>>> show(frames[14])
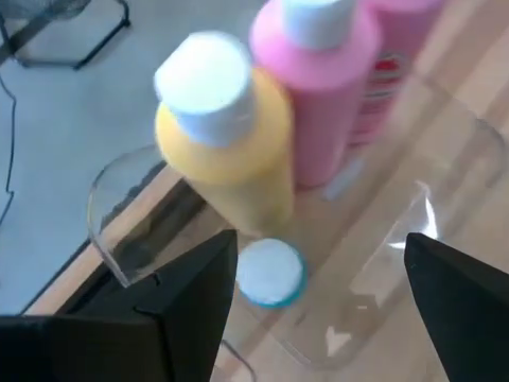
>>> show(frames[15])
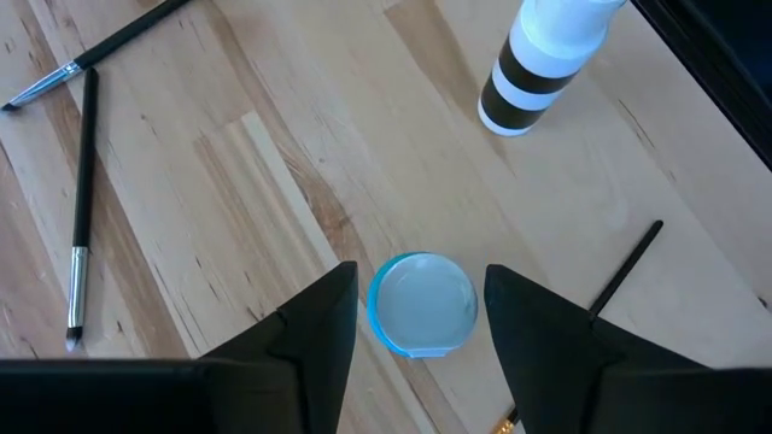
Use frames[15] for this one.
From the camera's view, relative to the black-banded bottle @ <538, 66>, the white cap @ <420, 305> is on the left.
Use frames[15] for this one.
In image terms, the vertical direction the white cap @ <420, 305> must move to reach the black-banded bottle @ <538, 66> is up.
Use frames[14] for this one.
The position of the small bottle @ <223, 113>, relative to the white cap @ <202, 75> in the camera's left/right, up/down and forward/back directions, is 0.2 inches right, 0.4 inches down and 0.1 inches forward.
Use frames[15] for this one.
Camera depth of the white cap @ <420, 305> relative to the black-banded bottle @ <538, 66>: closer.
